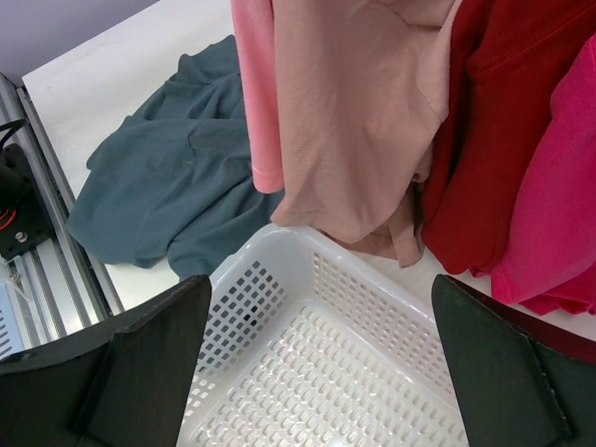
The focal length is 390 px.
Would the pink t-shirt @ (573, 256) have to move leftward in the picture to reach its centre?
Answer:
Yes
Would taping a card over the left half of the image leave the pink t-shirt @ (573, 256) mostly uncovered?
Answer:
Yes
